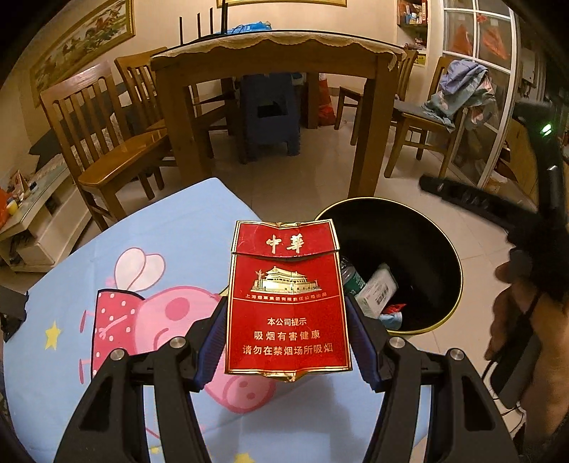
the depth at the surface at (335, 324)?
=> 102 mm.
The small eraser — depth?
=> The camera can't see the small eraser from here.
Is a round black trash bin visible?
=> Yep.
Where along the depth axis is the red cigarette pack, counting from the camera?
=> 114 mm.
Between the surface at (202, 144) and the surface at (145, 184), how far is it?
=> 586 mm.
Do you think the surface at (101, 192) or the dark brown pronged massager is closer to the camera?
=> I'd need a view that shows the dark brown pronged massager, and this one doesn't.
